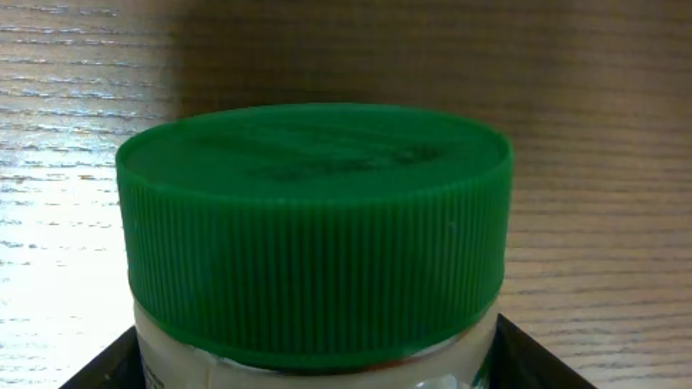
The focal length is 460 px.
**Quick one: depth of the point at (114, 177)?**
Roughly 106 mm

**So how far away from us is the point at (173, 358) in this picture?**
Roughly 67 mm

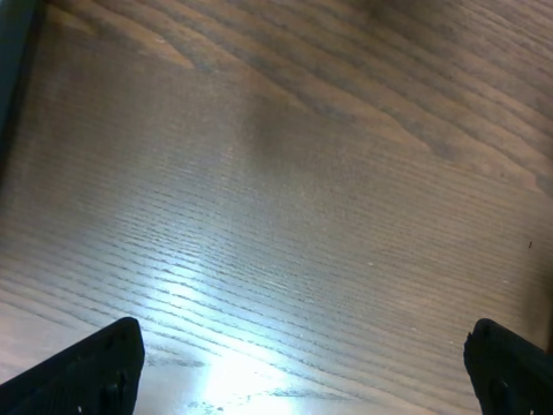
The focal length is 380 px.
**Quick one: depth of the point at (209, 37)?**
Roughly 231 mm

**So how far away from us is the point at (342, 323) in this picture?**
Roughly 256 mm

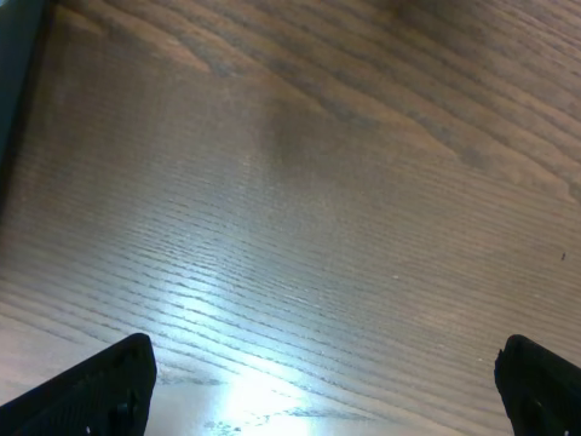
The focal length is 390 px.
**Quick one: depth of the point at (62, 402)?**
Roughly 70 mm

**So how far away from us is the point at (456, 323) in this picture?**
Roughly 255 mm

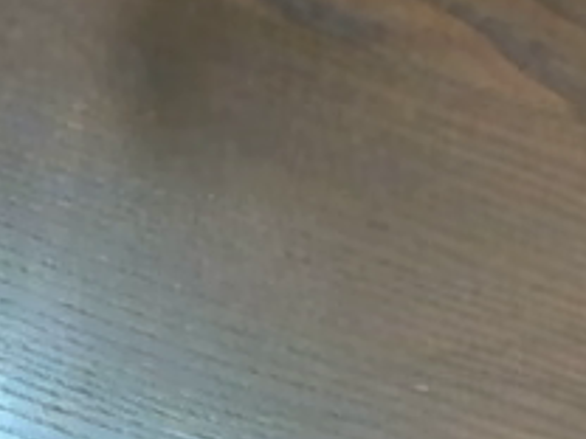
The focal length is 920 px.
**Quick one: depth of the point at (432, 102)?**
Roughly 249 mm

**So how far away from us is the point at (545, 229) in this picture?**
Roughly 257 mm

